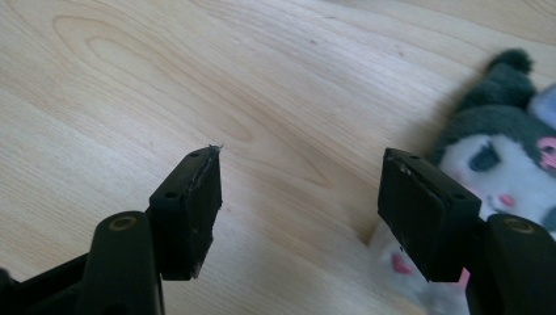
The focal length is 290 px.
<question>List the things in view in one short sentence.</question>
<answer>A plush toy, a wooden surface and the two black jaws of a gripper are in view.</answer>
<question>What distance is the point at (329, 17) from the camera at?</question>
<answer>151 millimetres from the camera.</answer>
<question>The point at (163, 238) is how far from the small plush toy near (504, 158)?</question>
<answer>About 127 millimetres apart.</answer>
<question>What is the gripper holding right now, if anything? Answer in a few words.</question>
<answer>Nothing, its jaws are open.</answer>
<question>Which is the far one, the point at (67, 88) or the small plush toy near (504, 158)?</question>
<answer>The point at (67, 88) is farther.</answer>
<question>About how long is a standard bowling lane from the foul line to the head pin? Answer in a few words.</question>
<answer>About 18 metres (60 feet).</answer>
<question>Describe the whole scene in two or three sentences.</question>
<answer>A dark grey and white plush toy with pink details lies at the right side of a light wood-grain surface, cut off by the edge of the photo. Two black gripper jaws reach in from the bottom, and the right one covers part of the toy. The rest of the surface is bare.</answer>
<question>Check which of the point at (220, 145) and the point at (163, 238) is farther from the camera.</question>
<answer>The point at (220, 145) lies farther out.</answer>
